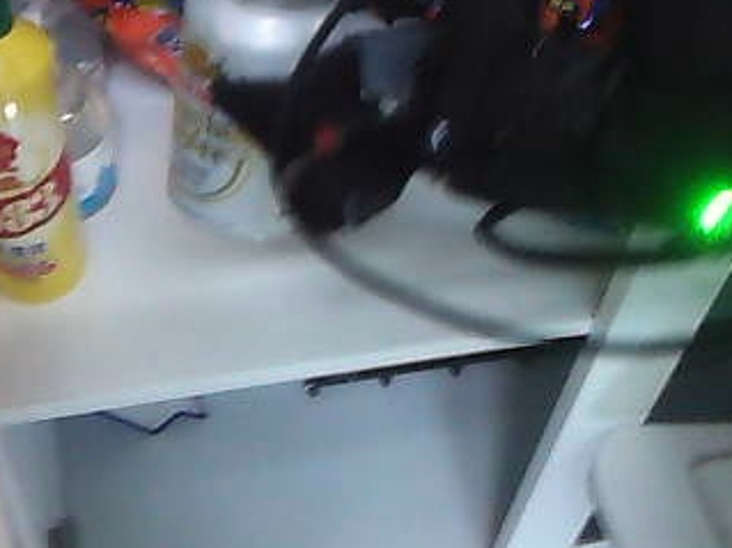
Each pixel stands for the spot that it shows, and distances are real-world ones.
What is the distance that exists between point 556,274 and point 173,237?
271 millimetres

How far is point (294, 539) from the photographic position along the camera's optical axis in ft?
3.48

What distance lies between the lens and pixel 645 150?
29.2 cm

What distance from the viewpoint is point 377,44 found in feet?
1.20

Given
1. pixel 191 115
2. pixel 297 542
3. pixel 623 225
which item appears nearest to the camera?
pixel 623 225

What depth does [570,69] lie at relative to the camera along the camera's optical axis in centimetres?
30.0

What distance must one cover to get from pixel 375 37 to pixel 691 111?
0.427 ft

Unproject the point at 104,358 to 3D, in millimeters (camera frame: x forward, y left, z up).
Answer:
(667, 166, -53)

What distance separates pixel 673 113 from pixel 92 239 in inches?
20.52

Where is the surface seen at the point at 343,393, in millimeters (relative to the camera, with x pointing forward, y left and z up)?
(1165, 25, -131)

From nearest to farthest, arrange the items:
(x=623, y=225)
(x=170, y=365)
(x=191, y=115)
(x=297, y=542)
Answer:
(x=623, y=225) → (x=191, y=115) → (x=170, y=365) → (x=297, y=542)

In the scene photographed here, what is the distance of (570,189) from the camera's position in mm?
318

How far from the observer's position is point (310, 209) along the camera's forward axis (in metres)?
0.35

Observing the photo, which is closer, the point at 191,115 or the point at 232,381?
the point at 191,115

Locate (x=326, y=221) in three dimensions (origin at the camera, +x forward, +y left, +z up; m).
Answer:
(0.363, 0.014, 0.018)

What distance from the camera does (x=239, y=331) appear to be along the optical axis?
2.251ft

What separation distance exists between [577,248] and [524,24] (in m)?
0.08

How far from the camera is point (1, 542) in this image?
162 millimetres

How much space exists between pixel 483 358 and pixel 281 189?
34.81 inches

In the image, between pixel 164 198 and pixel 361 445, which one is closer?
pixel 164 198

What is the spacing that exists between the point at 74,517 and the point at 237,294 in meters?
0.46

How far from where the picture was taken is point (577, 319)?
28.18 inches

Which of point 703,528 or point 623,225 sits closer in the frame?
point 623,225
